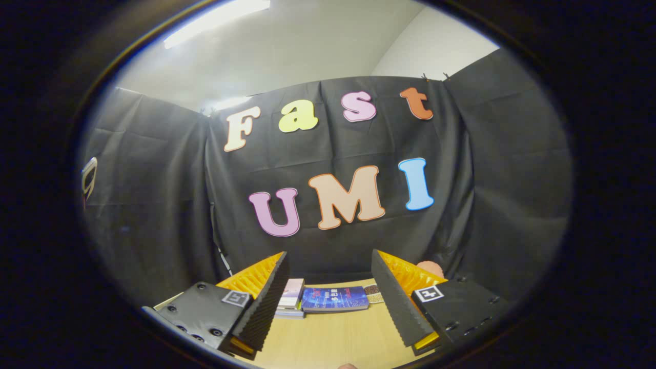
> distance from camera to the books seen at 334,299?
Looks like 545 millimeters.
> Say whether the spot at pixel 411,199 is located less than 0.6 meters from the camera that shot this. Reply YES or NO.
NO
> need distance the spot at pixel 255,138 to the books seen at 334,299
Best guess: 1049 millimeters.
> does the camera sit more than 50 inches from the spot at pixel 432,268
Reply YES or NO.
NO
